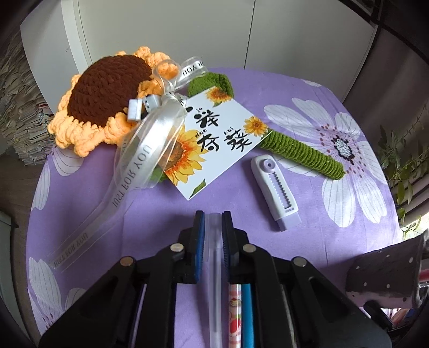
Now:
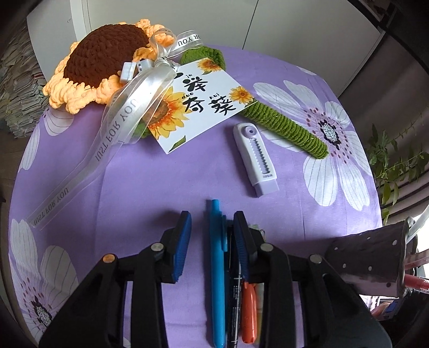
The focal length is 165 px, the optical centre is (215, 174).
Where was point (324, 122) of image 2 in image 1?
[337, 138]
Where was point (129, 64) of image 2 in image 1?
[135, 102]
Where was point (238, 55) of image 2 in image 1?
[243, 77]
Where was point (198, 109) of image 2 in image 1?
[213, 148]
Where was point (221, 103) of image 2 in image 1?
[237, 139]
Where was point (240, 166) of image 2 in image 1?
[261, 202]
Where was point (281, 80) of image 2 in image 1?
[289, 98]
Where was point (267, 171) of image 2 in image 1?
[289, 205]
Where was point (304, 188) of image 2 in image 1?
[324, 213]
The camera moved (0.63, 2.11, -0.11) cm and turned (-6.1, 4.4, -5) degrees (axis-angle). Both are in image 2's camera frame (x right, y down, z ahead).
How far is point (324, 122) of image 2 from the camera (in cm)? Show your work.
In image 1: (337, 138)
Lens distortion: too large to triangulate
Depth ~ 21.6 cm
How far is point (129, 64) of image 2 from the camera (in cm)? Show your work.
In image 1: (135, 102)
Lens distortion: too large to triangulate
Depth ~ 12.5 cm
